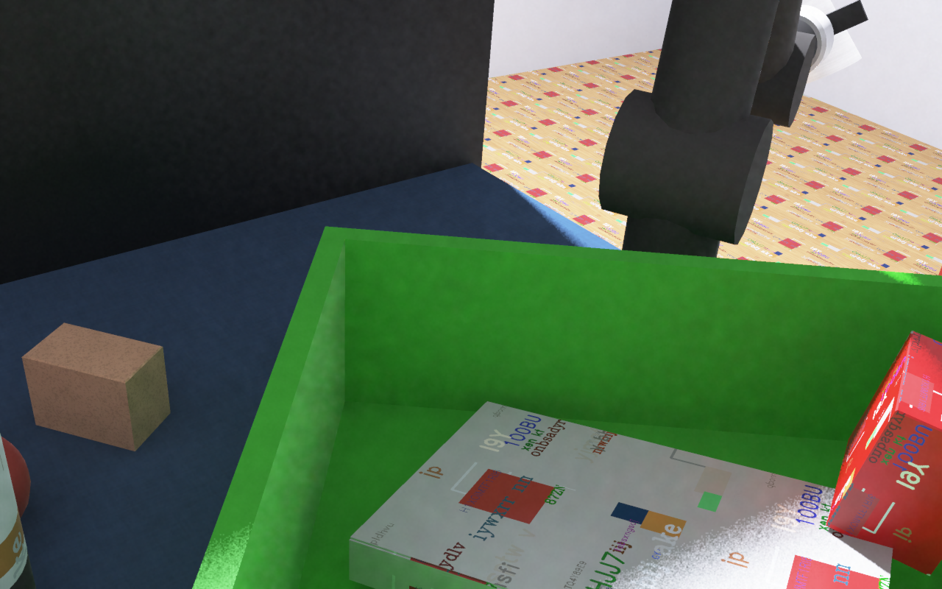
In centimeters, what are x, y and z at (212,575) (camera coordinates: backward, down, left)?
(-34.9, 10.0, 9.2)

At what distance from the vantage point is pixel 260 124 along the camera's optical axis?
0.80 meters

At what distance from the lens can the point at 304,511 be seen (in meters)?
0.49

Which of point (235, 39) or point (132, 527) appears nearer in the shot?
point (132, 527)

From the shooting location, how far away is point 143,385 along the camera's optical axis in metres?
0.57

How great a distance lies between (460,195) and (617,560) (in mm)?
500

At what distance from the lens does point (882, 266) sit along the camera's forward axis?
285.1cm

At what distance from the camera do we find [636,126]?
61.2cm

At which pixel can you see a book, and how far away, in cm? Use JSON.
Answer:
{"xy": [601, 518], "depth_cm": 48.7}

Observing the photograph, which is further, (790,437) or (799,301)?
(790,437)

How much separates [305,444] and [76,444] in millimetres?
181

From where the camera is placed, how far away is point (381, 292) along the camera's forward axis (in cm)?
58.4

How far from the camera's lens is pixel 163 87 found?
0.73m

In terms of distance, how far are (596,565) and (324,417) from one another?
0.567ft

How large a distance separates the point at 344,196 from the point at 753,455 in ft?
1.44

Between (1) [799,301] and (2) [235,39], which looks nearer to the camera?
(1) [799,301]

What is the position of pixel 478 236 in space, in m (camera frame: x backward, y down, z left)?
(-0.835, -0.049, -0.007)

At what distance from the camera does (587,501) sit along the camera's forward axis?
50.2 centimetres
